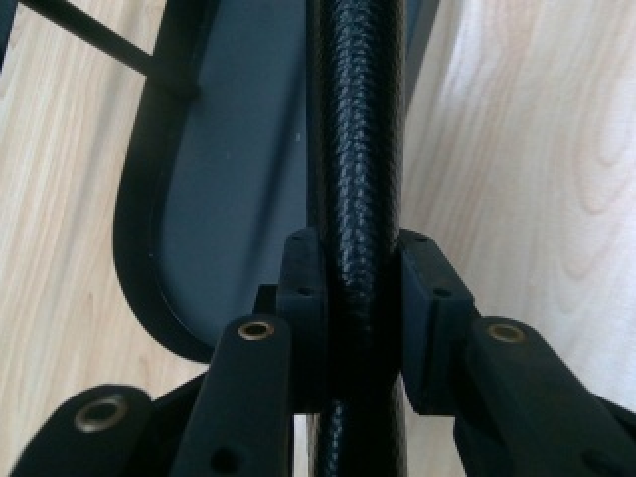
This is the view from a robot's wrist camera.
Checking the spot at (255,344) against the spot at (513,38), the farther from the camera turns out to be the spot at (513,38).
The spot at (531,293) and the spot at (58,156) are thirty-four centimetres apart.
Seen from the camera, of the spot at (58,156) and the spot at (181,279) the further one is the spot at (58,156).
